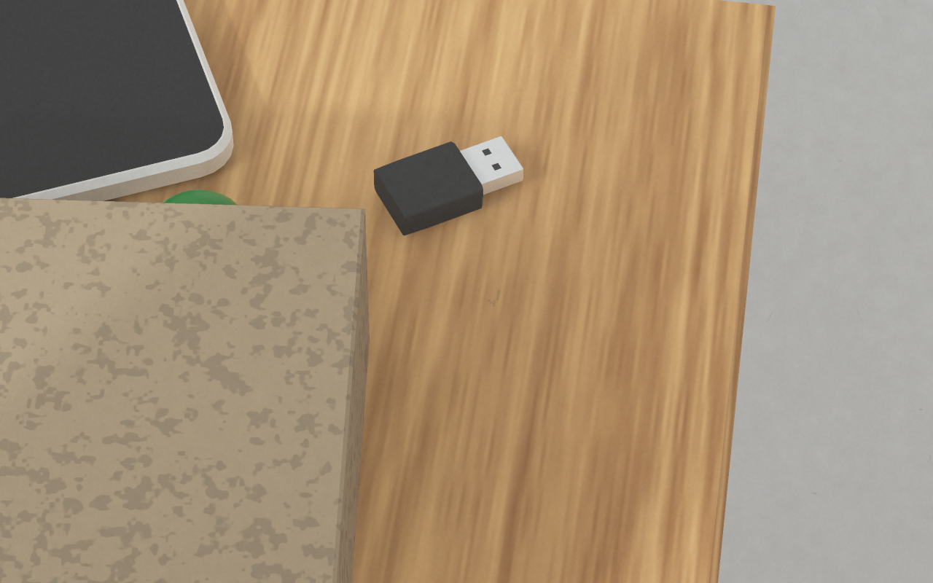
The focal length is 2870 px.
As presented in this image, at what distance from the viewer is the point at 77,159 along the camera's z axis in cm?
68.8

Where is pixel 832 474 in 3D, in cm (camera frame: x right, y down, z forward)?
(20.3, 10.2, 159.6)

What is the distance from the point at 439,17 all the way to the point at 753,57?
8.0 centimetres

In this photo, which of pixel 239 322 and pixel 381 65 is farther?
pixel 381 65

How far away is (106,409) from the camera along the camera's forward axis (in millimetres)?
591

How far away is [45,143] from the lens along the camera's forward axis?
691 millimetres

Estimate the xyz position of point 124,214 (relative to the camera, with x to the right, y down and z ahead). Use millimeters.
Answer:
(-75, -17, 625)

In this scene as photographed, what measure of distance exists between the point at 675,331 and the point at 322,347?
102mm

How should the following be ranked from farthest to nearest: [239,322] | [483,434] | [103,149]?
1. [103,149]
2. [483,434]
3. [239,322]

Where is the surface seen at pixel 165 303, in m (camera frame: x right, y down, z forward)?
(-0.064, 0.003, 0.609)

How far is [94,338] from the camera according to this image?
1.978 ft

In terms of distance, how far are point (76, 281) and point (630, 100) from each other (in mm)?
166

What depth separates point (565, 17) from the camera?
2.398ft

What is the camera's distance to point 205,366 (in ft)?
1.963

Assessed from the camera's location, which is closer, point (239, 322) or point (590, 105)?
point (239, 322)

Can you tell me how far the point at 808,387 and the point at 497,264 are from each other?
97.6 centimetres

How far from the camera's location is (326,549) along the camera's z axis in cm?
56.9

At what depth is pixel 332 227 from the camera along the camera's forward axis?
0.623 meters

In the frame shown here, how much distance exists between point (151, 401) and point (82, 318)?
2.7 cm

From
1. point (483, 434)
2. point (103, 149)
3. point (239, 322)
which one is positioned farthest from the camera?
point (103, 149)

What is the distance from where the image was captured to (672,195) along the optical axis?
2.273 feet

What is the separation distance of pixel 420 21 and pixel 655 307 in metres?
0.109
